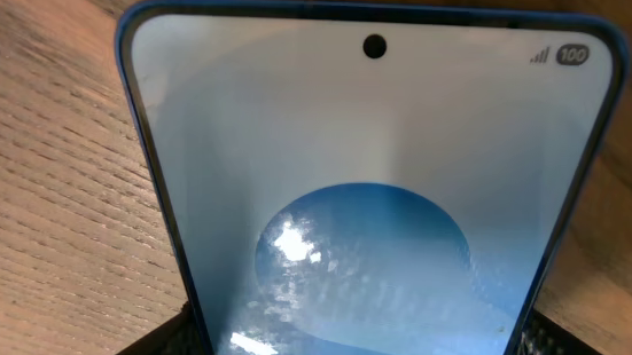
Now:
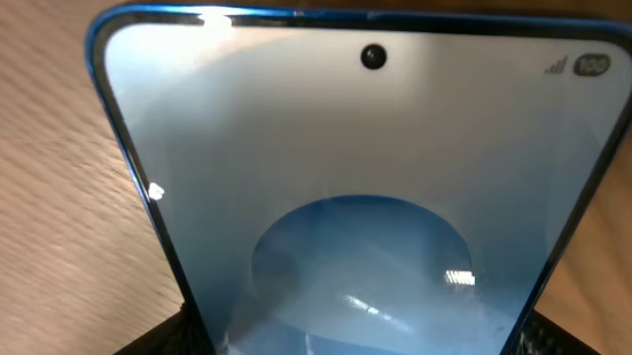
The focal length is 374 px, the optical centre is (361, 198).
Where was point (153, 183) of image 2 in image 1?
moved
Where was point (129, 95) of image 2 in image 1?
moved
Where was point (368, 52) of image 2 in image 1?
moved
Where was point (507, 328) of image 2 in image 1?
moved
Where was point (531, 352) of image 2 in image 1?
on the gripper
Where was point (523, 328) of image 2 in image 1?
on the gripper
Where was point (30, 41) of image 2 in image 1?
out of view
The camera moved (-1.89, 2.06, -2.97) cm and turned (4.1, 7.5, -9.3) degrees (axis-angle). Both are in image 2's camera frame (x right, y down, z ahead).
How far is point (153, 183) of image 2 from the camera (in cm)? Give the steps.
Same point in image 1: it moved, so can't triangulate
Estimated depth ≈ 7.1 cm
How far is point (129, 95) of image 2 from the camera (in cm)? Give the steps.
Same point in image 1: it moved, so can't triangulate
Estimated depth ≈ 6.3 cm
